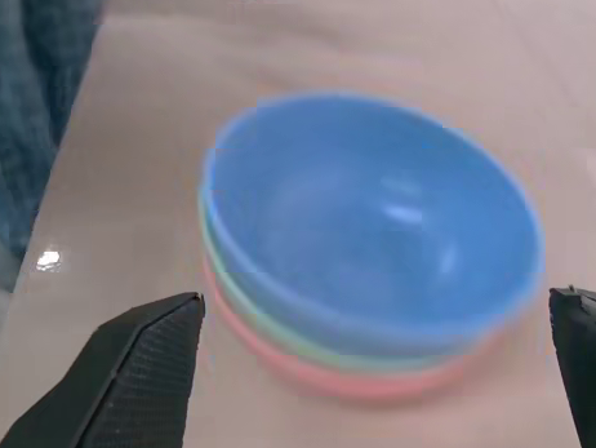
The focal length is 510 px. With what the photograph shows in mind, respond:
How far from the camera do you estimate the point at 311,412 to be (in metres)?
0.211

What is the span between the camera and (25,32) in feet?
2.651

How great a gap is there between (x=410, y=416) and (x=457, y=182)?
0.368ft

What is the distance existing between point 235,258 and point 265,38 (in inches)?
11.43

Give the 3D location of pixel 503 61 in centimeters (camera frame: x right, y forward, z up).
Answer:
(18.5, 45.3, 14.6)

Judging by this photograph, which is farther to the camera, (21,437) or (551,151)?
(551,151)

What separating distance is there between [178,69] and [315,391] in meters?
0.266

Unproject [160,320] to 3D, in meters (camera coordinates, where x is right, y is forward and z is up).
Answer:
(-0.022, 0.083, -0.016)

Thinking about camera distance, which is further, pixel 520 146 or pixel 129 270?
pixel 520 146

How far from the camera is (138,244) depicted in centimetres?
27.1

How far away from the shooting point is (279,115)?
0.758 feet

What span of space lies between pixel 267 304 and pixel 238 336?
0.062m

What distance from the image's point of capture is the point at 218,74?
1.254 ft

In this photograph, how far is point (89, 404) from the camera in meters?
0.063

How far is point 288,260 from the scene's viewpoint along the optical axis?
0.814ft

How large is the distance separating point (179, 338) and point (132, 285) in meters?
0.175

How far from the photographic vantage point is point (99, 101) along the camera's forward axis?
0.352 metres

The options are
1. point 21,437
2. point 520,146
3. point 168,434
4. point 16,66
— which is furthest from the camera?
point 16,66

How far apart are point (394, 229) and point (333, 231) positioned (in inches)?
1.25

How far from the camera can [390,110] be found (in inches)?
9.50

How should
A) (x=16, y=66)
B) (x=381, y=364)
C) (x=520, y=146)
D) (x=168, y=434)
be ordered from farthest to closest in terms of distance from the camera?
(x=16, y=66)
(x=520, y=146)
(x=381, y=364)
(x=168, y=434)

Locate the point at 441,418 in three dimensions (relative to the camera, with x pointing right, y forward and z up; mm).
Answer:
(63, 214, -85)

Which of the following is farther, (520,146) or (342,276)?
(520,146)
